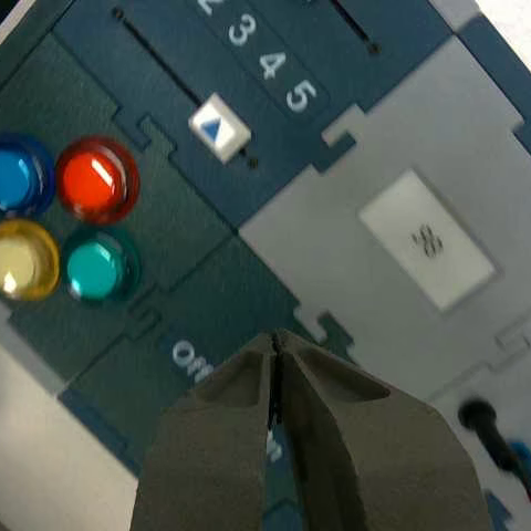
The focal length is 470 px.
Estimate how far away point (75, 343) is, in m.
0.198
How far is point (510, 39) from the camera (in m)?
0.230
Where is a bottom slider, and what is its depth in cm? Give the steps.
Location: (221, 127)
Endpoints: (200, 108), (239, 150)
Size in the image = √((239 − 200)² + (150 − 108)²) = 57 px
Physical size ≈ 1.9 cm
Depth = focal length × physical size ÷ size in the image = 470 × 1.9 ÷ 57 = 15.7 cm
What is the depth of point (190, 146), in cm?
17.4
